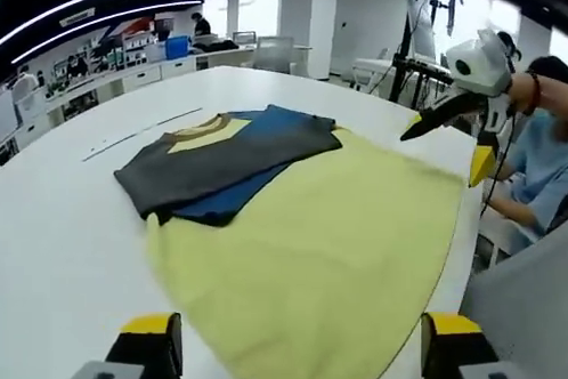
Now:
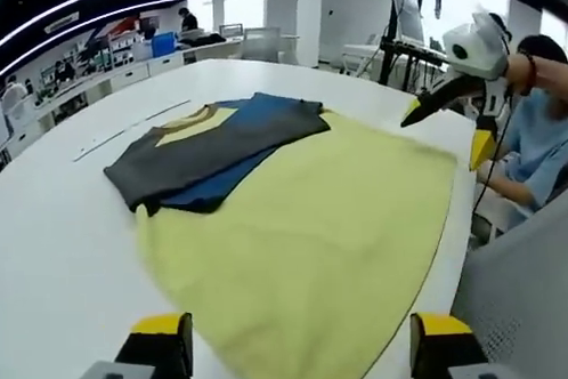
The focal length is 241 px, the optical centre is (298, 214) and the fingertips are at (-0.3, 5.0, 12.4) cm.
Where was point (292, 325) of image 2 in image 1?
[301, 339]
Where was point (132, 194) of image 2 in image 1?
[143, 201]
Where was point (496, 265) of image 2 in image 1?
[498, 289]
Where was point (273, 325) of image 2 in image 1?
[282, 339]
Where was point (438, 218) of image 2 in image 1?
[444, 240]
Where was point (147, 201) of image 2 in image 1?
[159, 210]
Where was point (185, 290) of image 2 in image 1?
[195, 302]
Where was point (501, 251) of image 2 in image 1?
[503, 276]
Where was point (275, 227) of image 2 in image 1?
[286, 244]
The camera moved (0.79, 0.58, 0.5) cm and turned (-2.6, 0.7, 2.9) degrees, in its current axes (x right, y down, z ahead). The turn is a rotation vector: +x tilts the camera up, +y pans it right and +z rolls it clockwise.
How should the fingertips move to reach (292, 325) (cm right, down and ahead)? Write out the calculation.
Same point in image 1: (301, 339)
Lens distortion: too large to triangulate
Depth by eye ≈ 14.3 cm
Right of the camera ≈ -0.4 cm
Down from the camera ≈ 7.1 cm
Offset = (right, down, depth) - fingertips = (-0.4, 7.1, 14.3) - (-0.3, 5.0, 12.4) = (-0.1, 2.1, 1.9) cm
Would the fingertips close on that exact spot? no
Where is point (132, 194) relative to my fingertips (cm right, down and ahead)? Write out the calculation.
Same point in image 1: (143, 201)
Lens distortion: too large to triangulate
Depth by eye ≈ 21.1 cm
Right of the camera ≈ -17.5 cm
Down from the camera ≈ -2.1 cm
Offset = (right, down, depth) - fingertips = (-17.5, -2.1, 21.1) - (-0.3, 5.0, 12.4) = (-17.2, -7.1, 8.7) cm
Would the fingertips close on that exact spot? no
